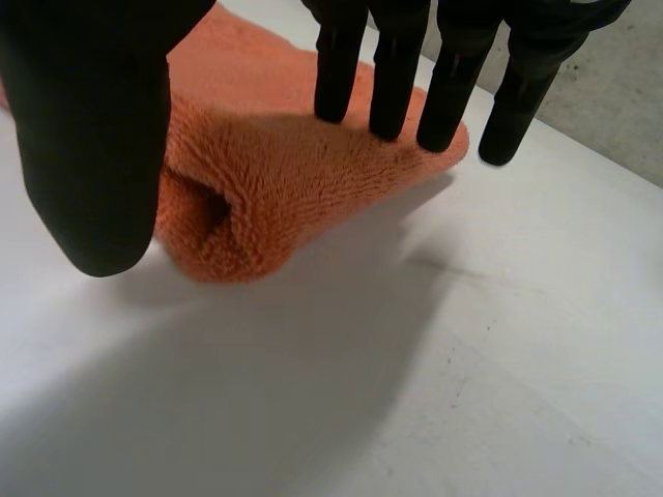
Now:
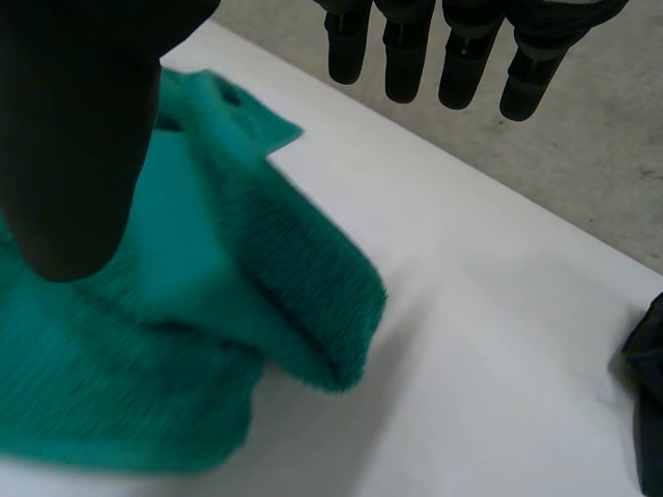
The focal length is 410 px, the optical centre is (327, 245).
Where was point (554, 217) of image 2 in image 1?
[633, 175]
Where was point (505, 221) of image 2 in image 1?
[587, 170]
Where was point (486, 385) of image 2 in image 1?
[631, 331]
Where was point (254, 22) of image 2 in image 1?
out of view
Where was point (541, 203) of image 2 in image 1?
[616, 159]
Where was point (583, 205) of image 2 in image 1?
out of view
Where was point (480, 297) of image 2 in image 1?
[591, 239]
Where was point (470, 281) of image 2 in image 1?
[576, 222]
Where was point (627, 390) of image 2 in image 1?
out of view
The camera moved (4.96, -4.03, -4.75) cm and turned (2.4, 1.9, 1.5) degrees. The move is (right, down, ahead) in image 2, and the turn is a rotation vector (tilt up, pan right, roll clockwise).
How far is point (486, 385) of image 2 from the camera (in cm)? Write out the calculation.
Same point in image 1: (631, 331)
Lens distortion: small
With the camera's turn undone = (631, 331) rotated by (-2.4, -1.9, -1.5) degrees = (615, 339)
Disparity in x = 615 - 486 = 129 px
Pixels from centre = 615 - 327 = 288 px
Depth = (focal length * move right - pixels from centre * move ahead) / disparity = (410 * 4.96 - 288 * (-4.75)) / 129 = (2033.6 - (-1368)) / 129 = 3401.6 / 129 = 26.4 cm
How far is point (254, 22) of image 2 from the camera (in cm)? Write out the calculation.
Same point in image 1: out of view, so can't triangulate
Depth by eye ~ 75.8 cm
